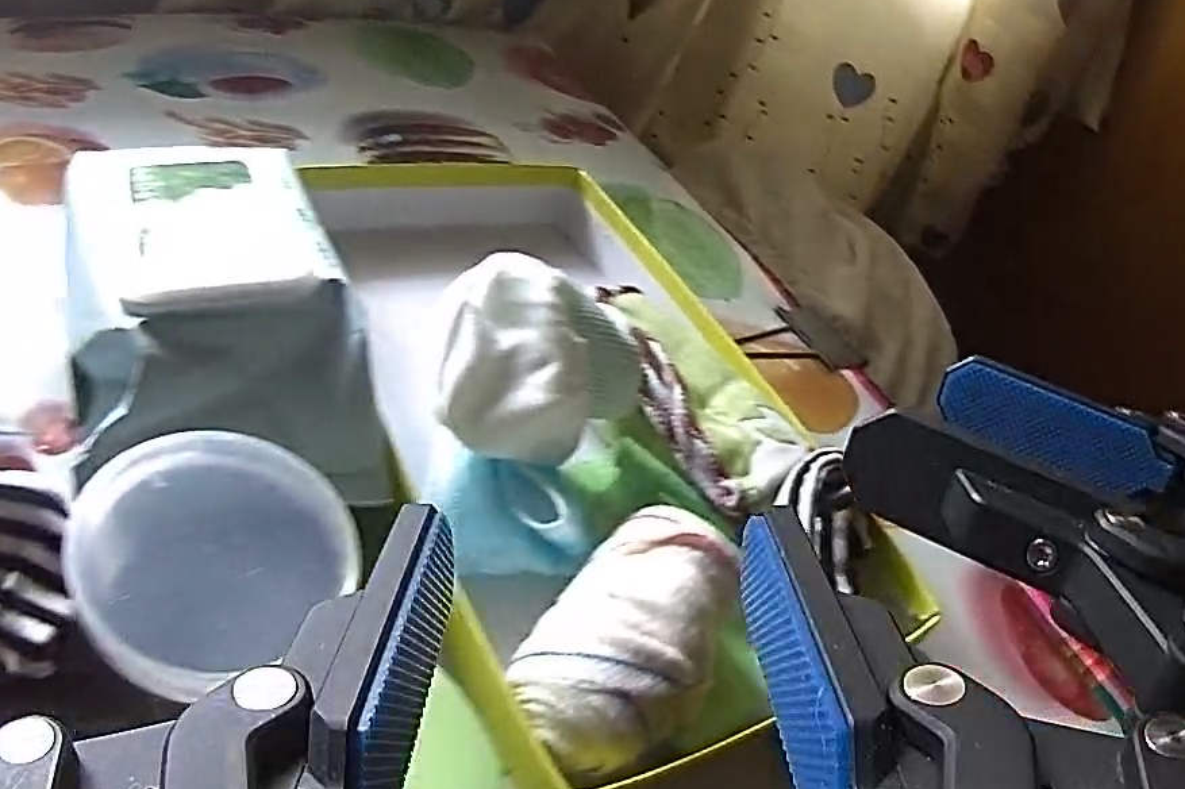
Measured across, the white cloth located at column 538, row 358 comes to 2.5 inches.
